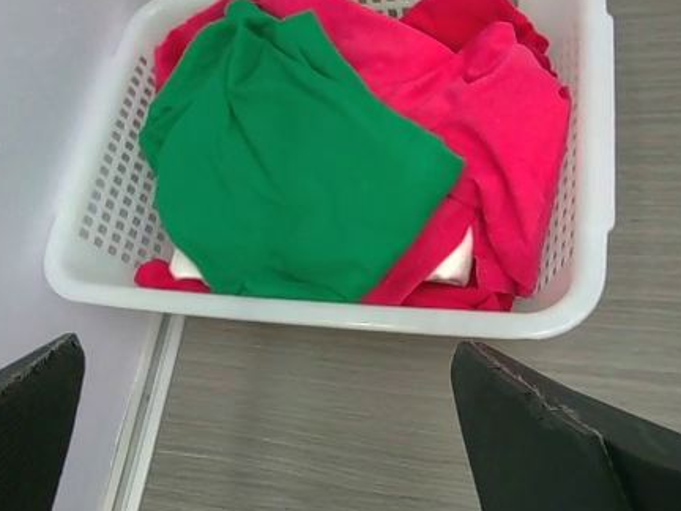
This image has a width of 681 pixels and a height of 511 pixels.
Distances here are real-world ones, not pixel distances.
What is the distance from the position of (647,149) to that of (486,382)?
1.259ft

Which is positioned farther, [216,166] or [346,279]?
[216,166]

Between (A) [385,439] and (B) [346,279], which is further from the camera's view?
(A) [385,439]

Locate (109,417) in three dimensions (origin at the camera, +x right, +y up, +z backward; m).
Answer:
(-0.181, -0.127, -0.469)

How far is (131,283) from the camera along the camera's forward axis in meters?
0.458

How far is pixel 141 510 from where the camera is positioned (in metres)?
0.422

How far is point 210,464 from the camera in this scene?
425 millimetres

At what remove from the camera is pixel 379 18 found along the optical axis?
43.8 centimetres

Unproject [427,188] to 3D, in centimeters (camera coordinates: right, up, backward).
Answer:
(5.0, 3.8, -36.3)

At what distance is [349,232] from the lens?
36.9 centimetres

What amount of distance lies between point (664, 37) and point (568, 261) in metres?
0.254

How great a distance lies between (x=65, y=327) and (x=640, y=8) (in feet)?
1.637

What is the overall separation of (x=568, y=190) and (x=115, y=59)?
34.2 centimetres

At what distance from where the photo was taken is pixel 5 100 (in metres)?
0.371

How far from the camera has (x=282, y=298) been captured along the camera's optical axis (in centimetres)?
37.3

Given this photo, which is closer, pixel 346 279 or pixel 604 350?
pixel 346 279

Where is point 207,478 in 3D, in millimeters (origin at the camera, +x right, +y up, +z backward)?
(-93, -156, -421)

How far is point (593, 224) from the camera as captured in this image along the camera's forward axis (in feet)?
1.073

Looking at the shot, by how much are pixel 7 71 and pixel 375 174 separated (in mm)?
239

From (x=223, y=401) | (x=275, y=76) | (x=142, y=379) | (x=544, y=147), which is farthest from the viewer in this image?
(x=142, y=379)

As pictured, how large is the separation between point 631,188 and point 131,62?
379mm

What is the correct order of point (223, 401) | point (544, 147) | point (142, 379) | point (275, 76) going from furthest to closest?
point (142, 379) → point (223, 401) → point (275, 76) → point (544, 147)

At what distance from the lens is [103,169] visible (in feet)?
1.463
